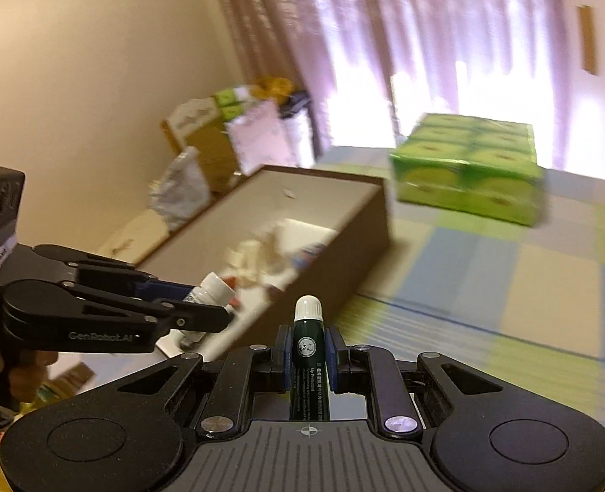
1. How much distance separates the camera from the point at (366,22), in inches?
About 47.2 inches.
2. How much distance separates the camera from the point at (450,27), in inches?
About 41.1 inches.
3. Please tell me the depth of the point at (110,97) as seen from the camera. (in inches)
About 51.5 inches.
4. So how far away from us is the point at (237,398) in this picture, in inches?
About 2.5 inches.
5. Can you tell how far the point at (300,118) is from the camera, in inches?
About 61.9 inches.
